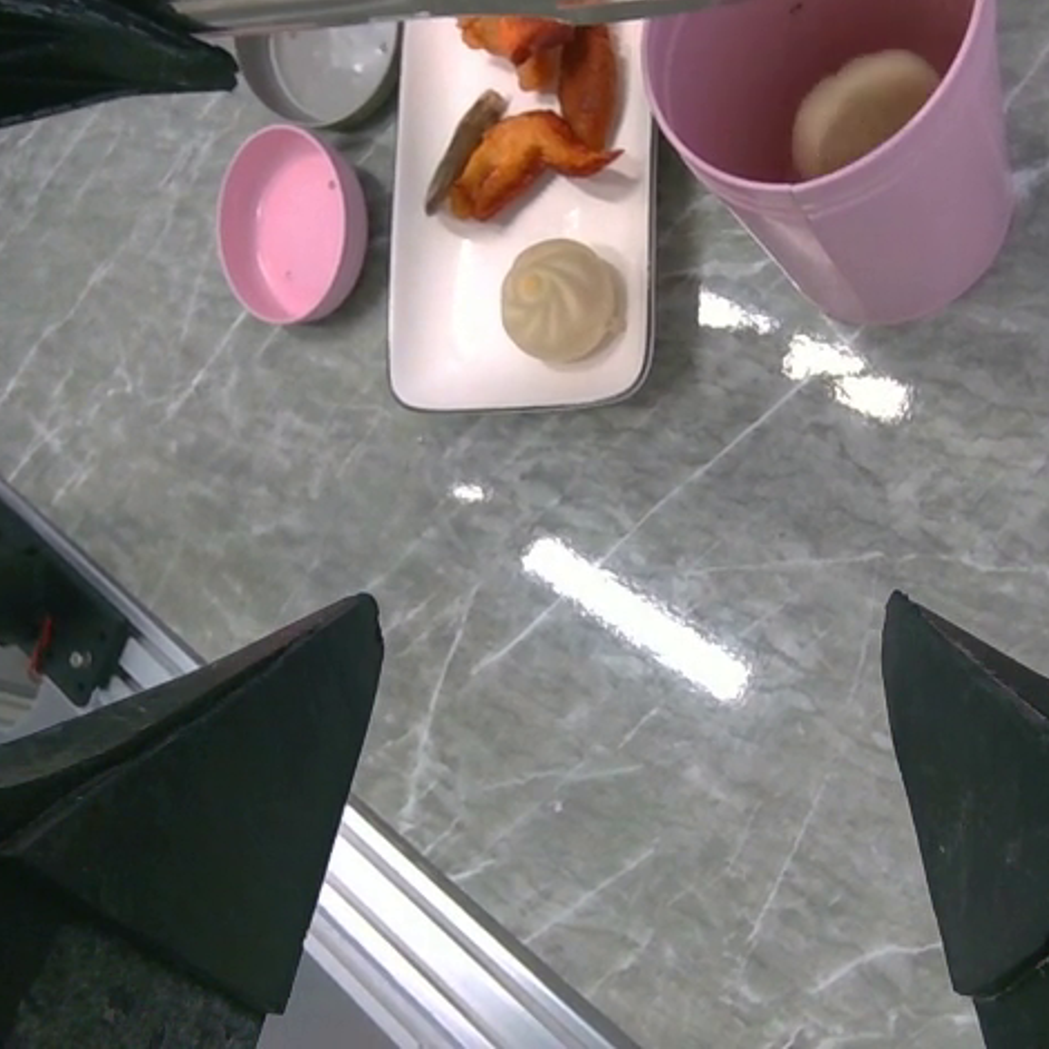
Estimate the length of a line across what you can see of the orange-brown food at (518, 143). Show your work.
Real size ≈ 3.4 cm
Endpoints: (508, 120), (535, 181)
Size in the image = √((535 − 508)² + (181 − 120)²) = 67 px
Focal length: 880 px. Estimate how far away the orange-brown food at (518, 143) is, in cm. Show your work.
Depth = focal length × real size / size in the image = 880 × 3.4 / 67 = 44.7 cm
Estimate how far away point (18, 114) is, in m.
0.23
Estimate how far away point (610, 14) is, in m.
0.21
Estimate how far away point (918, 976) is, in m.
0.37
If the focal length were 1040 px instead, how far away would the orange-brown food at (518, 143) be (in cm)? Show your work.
Depth = focal length × real size / size in the image = 1040 × 3.4 / 67 = 52.8 cm
